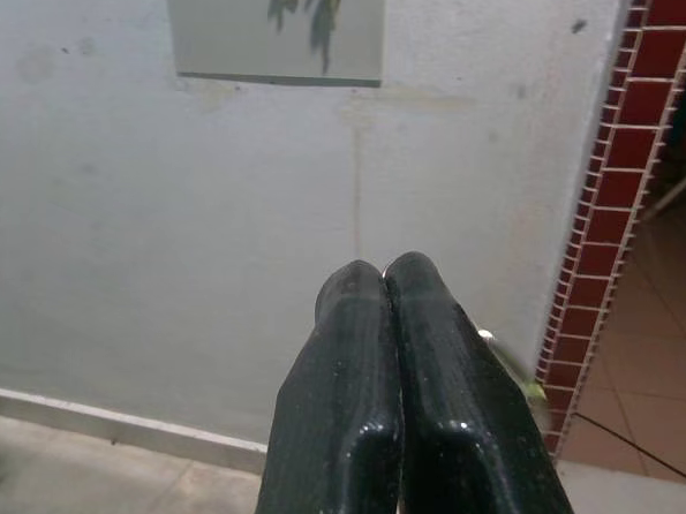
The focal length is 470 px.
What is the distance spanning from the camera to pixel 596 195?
0.598m

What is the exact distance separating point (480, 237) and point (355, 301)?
65.4cm

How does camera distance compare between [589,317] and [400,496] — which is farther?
[589,317]

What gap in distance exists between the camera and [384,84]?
621 mm

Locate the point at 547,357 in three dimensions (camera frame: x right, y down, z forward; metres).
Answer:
(0.318, 0.158, 0.734)

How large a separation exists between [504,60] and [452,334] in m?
0.596

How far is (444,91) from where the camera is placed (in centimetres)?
60.9

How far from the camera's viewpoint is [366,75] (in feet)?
2.034

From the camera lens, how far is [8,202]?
2.963 ft

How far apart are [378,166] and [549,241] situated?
267 mm

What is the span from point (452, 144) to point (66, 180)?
26.99 inches

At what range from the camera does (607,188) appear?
59.2cm

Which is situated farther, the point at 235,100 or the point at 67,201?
the point at 67,201

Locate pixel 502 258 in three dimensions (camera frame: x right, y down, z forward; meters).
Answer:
(0.237, 0.003, 0.704)

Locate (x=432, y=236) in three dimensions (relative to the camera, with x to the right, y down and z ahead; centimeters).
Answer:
(13.5, -3.0, 71.3)

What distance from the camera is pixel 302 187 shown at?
2.390ft

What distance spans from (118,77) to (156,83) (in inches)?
2.71

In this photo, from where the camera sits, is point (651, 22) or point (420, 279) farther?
point (651, 22)

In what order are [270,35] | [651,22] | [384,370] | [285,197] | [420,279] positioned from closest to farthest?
[384,370]
[420,279]
[651,22]
[270,35]
[285,197]

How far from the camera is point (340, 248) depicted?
76.4 centimetres

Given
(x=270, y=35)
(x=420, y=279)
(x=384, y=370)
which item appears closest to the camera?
(x=384, y=370)

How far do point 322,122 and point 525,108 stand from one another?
272 mm

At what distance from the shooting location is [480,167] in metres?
0.646
